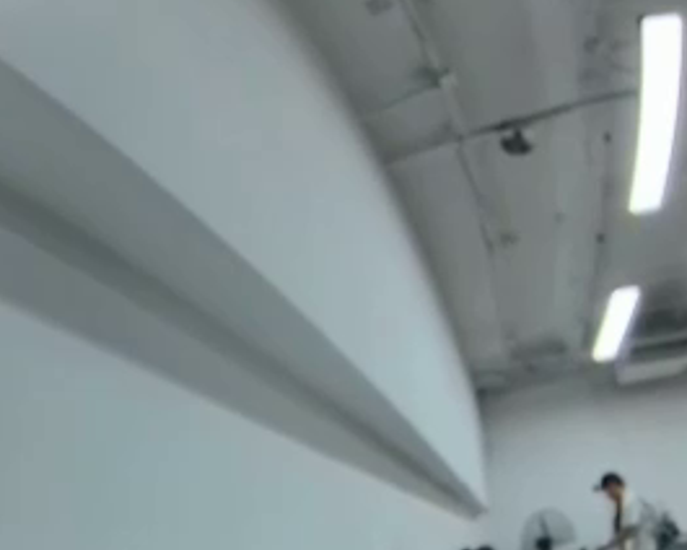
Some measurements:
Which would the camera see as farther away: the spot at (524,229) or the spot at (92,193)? The spot at (524,229)
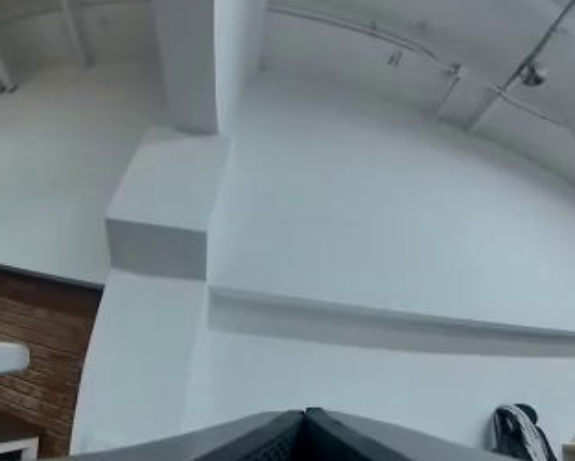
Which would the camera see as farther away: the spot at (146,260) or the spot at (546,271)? The spot at (546,271)
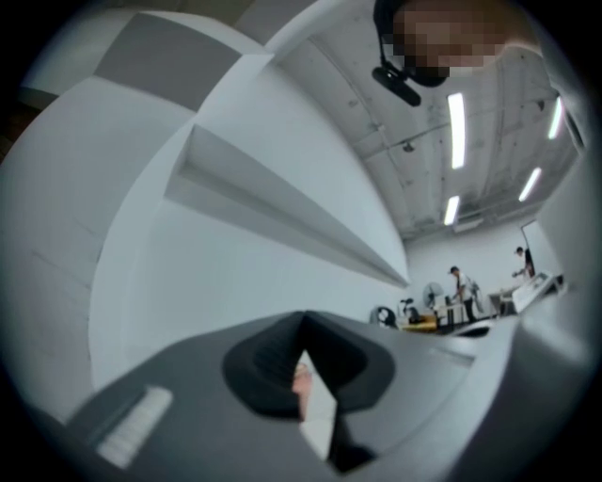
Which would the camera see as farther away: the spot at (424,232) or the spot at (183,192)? The spot at (424,232)
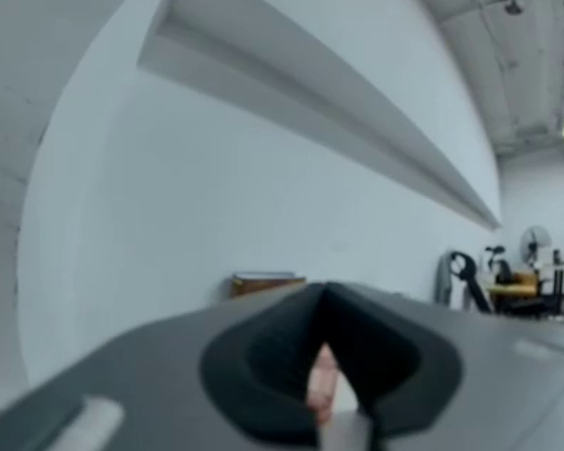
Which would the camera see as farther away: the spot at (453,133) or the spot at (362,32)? The spot at (453,133)
